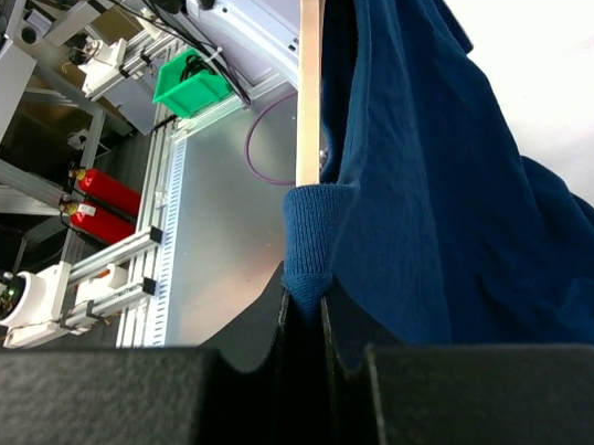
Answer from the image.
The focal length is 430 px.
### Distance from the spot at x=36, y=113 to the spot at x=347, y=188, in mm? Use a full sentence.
The spot at x=347, y=188 and the spot at x=36, y=113 are 3579mm apart.

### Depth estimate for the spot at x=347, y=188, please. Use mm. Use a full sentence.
Looking through the camera, the spot at x=347, y=188 is about 121mm away.

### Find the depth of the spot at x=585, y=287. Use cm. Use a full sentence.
From the lens, the spot at x=585, y=287 is about 35.5cm away.

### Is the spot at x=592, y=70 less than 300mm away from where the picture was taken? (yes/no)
no

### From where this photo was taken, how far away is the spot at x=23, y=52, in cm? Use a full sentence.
In this image, the depth of the spot at x=23, y=52 is roughly 260.2cm.

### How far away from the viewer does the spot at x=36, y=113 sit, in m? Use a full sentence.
The spot at x=36, y=113 is at a depth of 3.081m.

